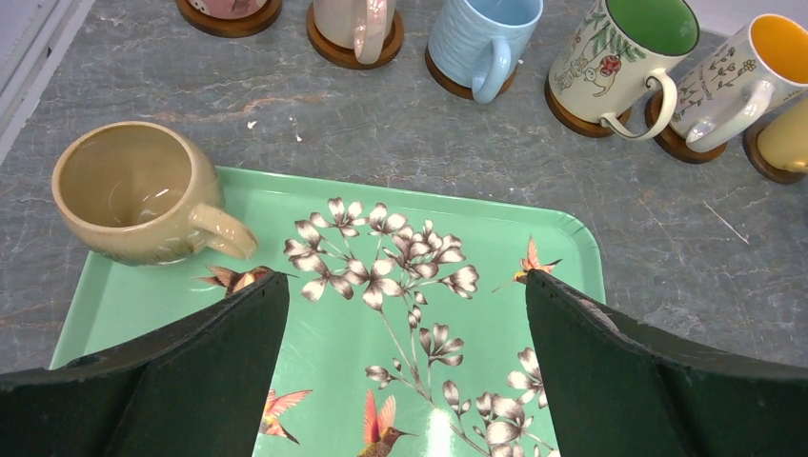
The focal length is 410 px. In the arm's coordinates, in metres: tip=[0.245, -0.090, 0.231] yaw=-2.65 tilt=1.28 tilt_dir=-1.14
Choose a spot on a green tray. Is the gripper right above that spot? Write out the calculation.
Green tray: at (343, 357)
Spot straight below the gripper: (356, 347)
Error right in the picture: about -0.010 m
Error up in the picture: about -0.007 m
Picture right, in the arm's axes = (cos(yaw), sin(yaw)) = (cos(-2.65), sin(-2.65)) = (-0.882, -0.472)
Picture up, in the arm's axes = (-sin(yaw), cos(yaw)) = (0.472, -0.882)
Move = error right * picture right + error up * picture up = -0.010 * (-0.882, -0.472) + (-0.007) * (0.472, -0.882) = (0.006, 0.011) m
New position = tip + move = (0.245, -0.090) + (0.006, 0.011) = (0.251, -0.079) m
Length of the move = sqrt(0.006^2 + 0.011^2) = 0.013 m
Lined up (within 0.02 m)? 0.013 < 0.02, so yes
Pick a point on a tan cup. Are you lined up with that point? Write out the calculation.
Tan cup: at (135, 188)
Spot straight below the gripper: (356, 347)
Error right in the picture: about -0.185 m
Error up in the picture: about 0.120 m
Picture right, in the arm's axes = (cos(yaw), sin(yaw)) = (cos(-2.65), sin(-2.65)) = (-0.882, -0.472)
Picture up, in the arm's axes = (-sin(yaw), cos(yaw)) = (0.472, -0.882)
Move = error right * picture right + error up * picture up = -0.185 * (-0.882, -0.472) + 0.120 * (0.472, -0.882) = (0.220, -0.019) m
New position = tip + move = (0.245, -0.090) + (0.220, -0.019) = (0.465, -0.109) m
Length of the move = sqrt(0.220^2 + (-0.019)^2) = 0.221 m
Lined up (within 0.02 m)? 0.221 >= 0.02, so no
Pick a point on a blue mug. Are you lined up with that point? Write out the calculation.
Blue mug: at (483, 29)
Spot straight below the gripper: (356, 347)
Error right in the picture: about 0.100 m
Error up in the picture: about 0.280 m
Picture right, in the arm's axes = (cos(yaw), sin(yaw)) = (cos(-2.65), sin(-2.65)) = (-0.882, -0.472)
Picture up, in the arm's axes = (-sin(yaw), cos(yaw)) = (0.472, -0.882)
Move = error right * picture right + error up * picture up = 0.100 * (-0.882, -0.472) + 0.280 * (0.472, -0.882) = (0.044, -0.294) m
New position = tip + move = (0.245, -0.090) + (0.044, -0.294) = (0.289, -0.384) m
Length of the move = sqrt(0.044^2 + (-0.294)^2) = 0.297 m
Lined up (within 0.02 m)? 0.297 >= 0.02, so no
